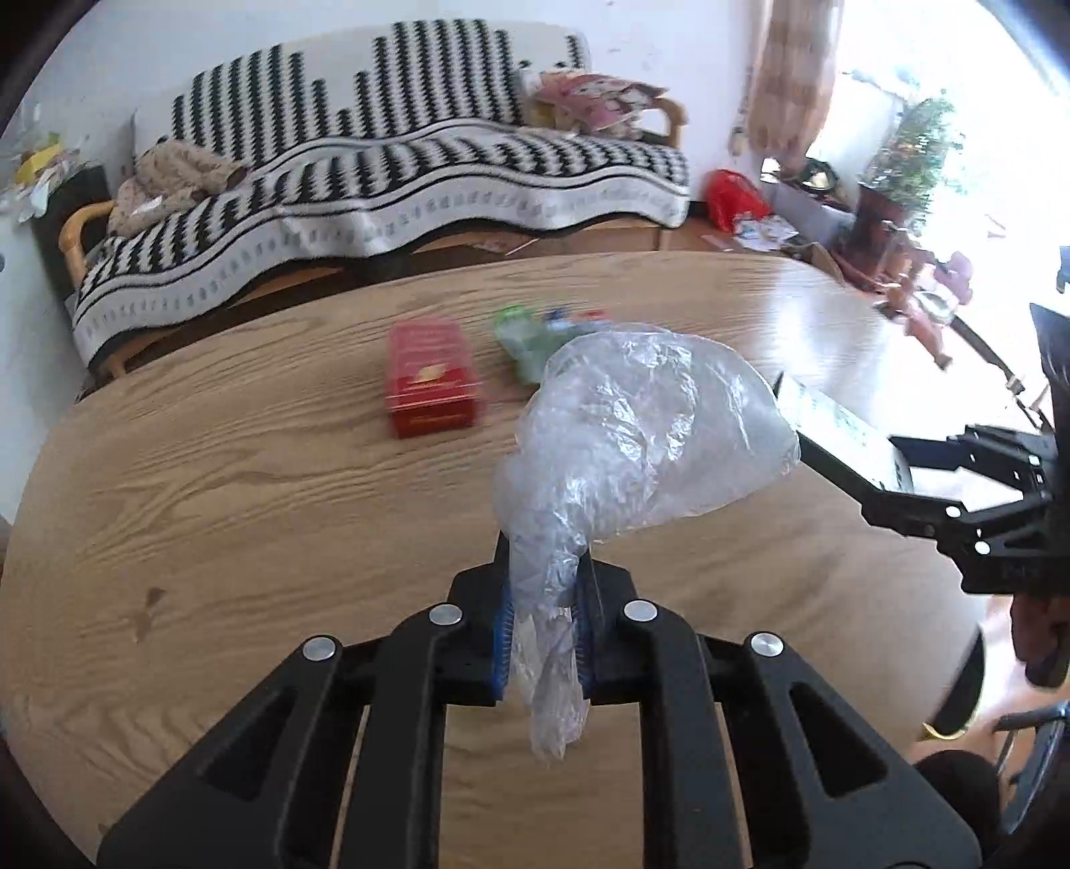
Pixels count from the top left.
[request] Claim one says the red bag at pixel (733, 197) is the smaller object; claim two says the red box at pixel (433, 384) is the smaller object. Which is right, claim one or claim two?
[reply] Claim two.
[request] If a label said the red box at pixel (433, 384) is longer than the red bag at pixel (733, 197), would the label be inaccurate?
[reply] Yes.
